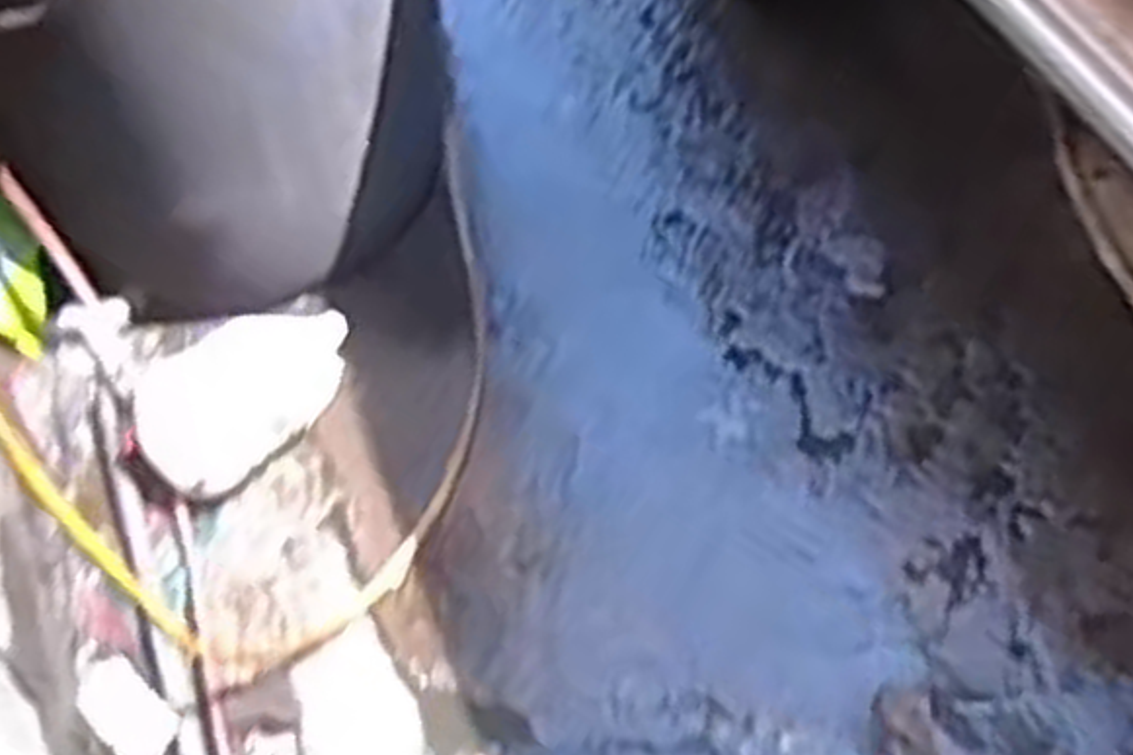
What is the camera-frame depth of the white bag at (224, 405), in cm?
176.0
